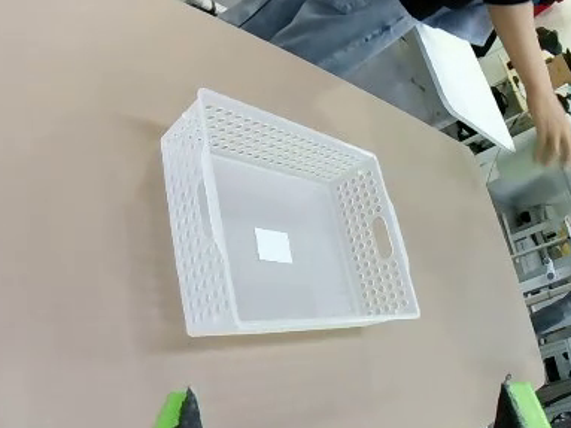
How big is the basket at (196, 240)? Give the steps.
Actual size ≈ 21.3 cm
Edges: (273, 116), (303, 330)
Apparent size = √((303 - 273)² + (330 - 116)²) = 216 px
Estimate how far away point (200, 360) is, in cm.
44.0
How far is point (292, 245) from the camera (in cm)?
59.8
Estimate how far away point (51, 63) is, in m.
0.416
